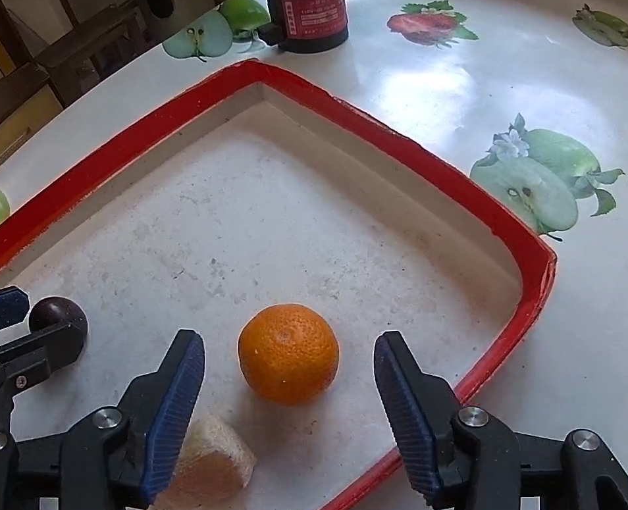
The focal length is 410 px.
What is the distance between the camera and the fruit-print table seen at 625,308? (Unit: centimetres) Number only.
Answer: 14.4
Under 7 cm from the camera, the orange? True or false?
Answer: False
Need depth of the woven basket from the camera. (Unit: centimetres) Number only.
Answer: Not visible
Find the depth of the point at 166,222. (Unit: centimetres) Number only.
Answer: 19.8
